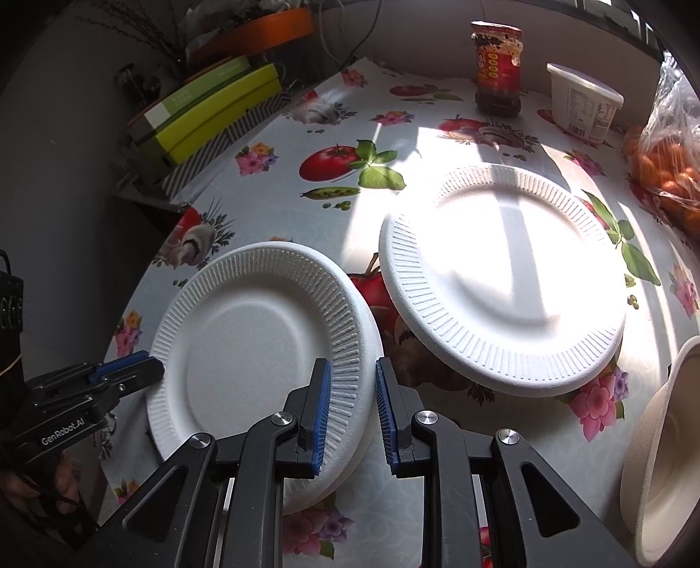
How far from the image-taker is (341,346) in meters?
0.13

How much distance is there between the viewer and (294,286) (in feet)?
0.53

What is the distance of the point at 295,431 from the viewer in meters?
0.08

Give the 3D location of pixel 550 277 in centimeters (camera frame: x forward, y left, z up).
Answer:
(13.9, -13.1, 1.3)

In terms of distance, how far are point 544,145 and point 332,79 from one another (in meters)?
0.33

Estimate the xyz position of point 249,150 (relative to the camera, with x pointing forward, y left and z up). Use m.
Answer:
(0.286, 0.126, 0.185)

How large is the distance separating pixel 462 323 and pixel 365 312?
1.98 inches

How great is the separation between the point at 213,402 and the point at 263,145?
30.1cm

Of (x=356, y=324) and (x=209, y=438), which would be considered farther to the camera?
(x=356, y=324)

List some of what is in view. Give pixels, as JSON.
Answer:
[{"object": "white bowl", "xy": [661, 455]}, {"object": "white tub", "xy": [582, 103]}, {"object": "red-labelled jar", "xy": [497, 70]}]

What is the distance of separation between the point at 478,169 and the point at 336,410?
0.648ft

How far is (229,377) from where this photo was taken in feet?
0.51

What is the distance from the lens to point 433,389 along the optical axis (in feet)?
0.42

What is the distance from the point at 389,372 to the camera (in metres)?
0.11

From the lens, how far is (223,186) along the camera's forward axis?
0.896 feet

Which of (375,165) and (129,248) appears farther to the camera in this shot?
(129,248)

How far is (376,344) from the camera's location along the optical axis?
0.413 ft
